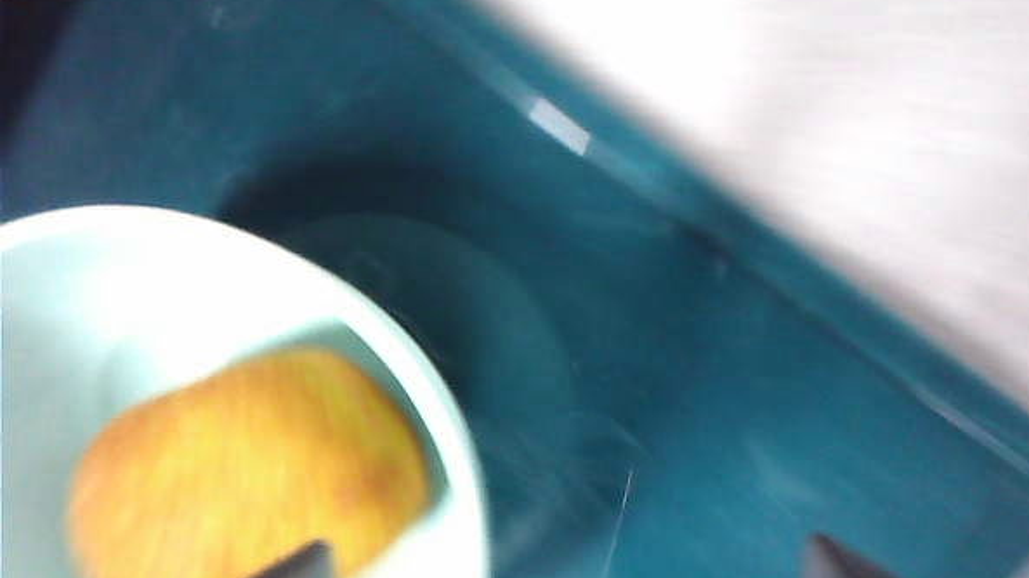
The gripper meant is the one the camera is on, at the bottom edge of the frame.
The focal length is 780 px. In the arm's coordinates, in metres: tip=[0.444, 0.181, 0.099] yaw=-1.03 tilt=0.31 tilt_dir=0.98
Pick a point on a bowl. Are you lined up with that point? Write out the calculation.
Bowl: pixel (129, 299)
Going straight down, the gripper lands at: (607, 476)
Offset right in the image: about -0.094 m
Offset up in the image: about 0.040 m
Image right, in the arm's axes = (cos(yaw), sin(yaw)) = (cos(-1.03), sin(-1.03)) = (0.515, -0.857)
Image up, in the arm's axes = (-sin(yaw), cos(yaw)) = (0.857, 0.515)
Move = offset right * image right + offset up * image up = -0.094 * (0.515, -0.857) + 0.040 * (0.857, 0.515) = (-0.014, 0.101) m
Goal = tip + move = (0.444, 0.181) + (-0.014, 0.101) = (0.430, 0.282) m
Distance to move = sqrt((-0.014)^2 + 0.101^2) = 0.102 m
Lined up (within 0.02 m)? 0.102 >= 0.02, so no
